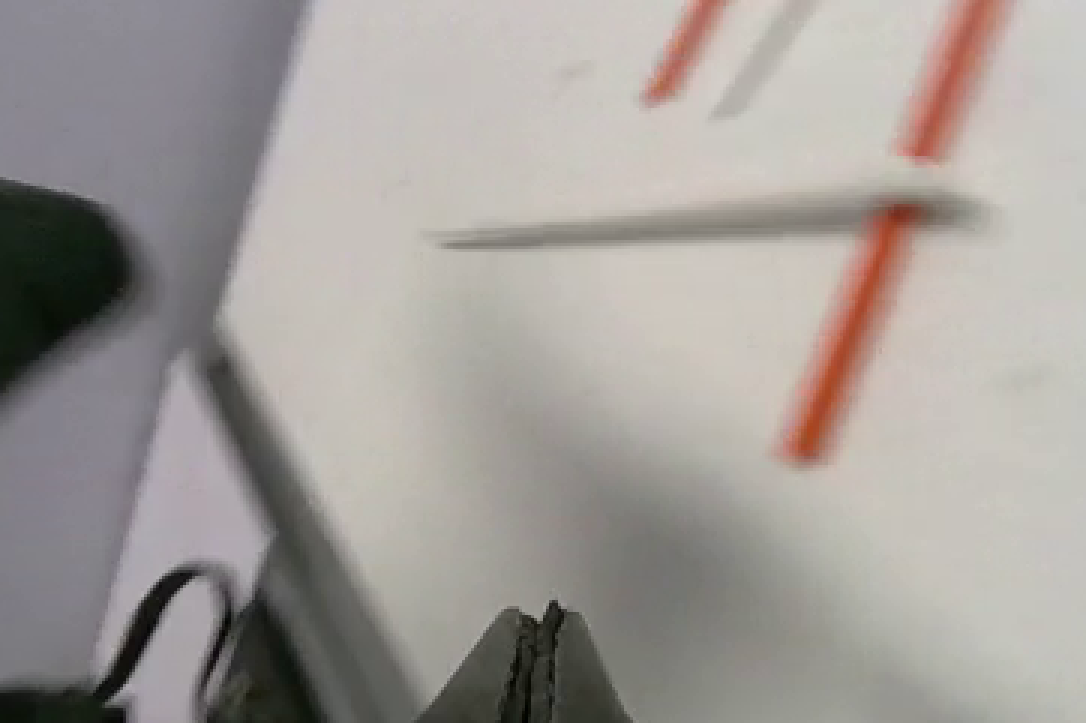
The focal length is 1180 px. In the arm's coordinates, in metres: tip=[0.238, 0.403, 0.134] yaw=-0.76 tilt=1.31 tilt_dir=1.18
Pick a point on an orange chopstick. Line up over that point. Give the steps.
Orange chopstick: at (961, 58)
Going straight down, the gripper lands at: (1064, 688)
Error right in the picture: about -0.007 m
Error up in the picture: about 0.132 m
Picture right, in the arm's axes = (cos(yaw), sin(yaw)) = (cos(-0.76), sin(-0.76)) = (0.725, -0.689)
Picture up, in the arm's axes = (-sin(yaw), cos(yaw)) = (0.689, 0.725)
Move = error right * picture right + error up * picture up = -0.007 * (0.725, -0.689) + 0.132 * (0.689, 0.725) = (0.086, 0.101) m
New position = tip + move = (0.238, 0.403) + (0.086, 0.101) = (0.324, 0.504) m
Length of the move = sqrt(0.086^2 + 0.101^2) = 0.133 m
Already lined up (within 0.02 m)? 0.133 >= 0.02, so no
